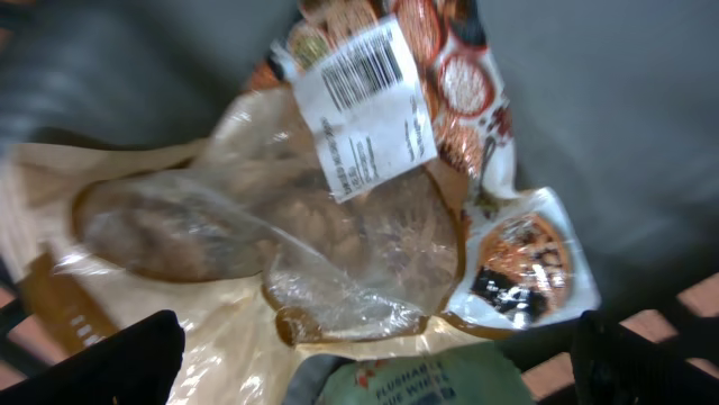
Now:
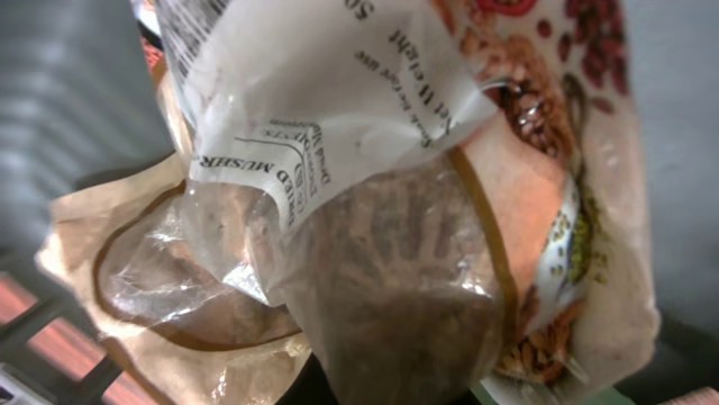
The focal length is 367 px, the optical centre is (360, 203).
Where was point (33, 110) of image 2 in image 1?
[25, 128]
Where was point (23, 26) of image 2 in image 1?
[29, 60]
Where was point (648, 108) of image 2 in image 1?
[518, 151]
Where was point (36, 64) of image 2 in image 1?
[35, 90]
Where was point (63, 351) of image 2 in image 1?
[38, 344]
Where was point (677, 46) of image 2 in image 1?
[533, 111]
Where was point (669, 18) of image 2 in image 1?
[526, 93]
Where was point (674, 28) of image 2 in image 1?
[530, 100]
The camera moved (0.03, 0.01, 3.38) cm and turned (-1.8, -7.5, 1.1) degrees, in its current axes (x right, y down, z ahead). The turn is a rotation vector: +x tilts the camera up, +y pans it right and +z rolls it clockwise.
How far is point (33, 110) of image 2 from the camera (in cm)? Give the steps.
Same point in image 1: (25, 128)
Lens distortion: small
With the camera's turn undone = (25, 128) rotated by (1.8, 7.5, -1.1) degrees = (101, 129)
Disparity in x = 101 - 33 = 68 px
Pixels from centre = 101 - 360 = -259 px
Depth = (focal length * move right - pixels from centre * move ahead) / disparity = (367 * 0.03 - (-259) * 3.38) / 68 = (11.01 - (-875.42)) / 68 = 886.43 / 68 = 13.0 cm
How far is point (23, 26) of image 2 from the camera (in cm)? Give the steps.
Same point in image 1: (29, 60)
Lens distortion: small
With the camera's turn undone = (29, 60) rotated by (1.8, 7.5, -1.1) degrees = (102, 67)
Disparity in x = 102 - 23 = 79 px
Pixels from centre = 102 - 360 = -258 px
Depth = (focal length * move right - pixels from centre * move ahead) / disparity = (367 * 0.03 - (-258) * 3.38) / 79 = (11.01 - (-872.04)) / 79 = 883.05 / 79 = 11.2 cm
